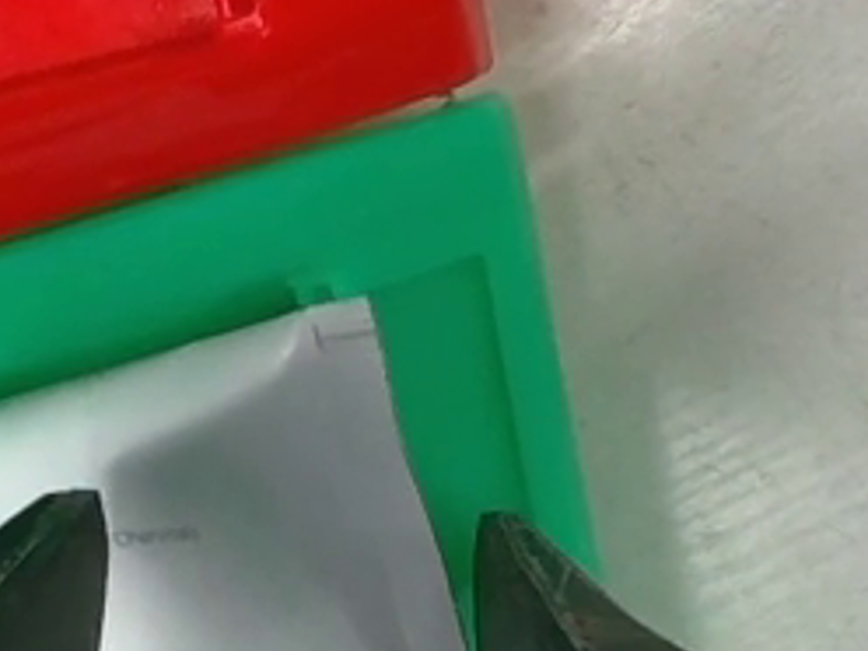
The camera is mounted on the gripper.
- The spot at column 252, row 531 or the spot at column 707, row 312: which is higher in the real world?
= spot at column 252, row 531
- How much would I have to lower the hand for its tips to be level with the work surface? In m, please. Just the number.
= 0.047
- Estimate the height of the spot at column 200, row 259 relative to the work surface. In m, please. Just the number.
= 0.063
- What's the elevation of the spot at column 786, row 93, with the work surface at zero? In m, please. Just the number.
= 0.000
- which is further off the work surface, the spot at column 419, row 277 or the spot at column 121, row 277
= spot at column 121, row 277
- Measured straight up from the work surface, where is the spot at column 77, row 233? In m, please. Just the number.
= 0.071
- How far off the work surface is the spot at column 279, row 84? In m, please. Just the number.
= 0.051
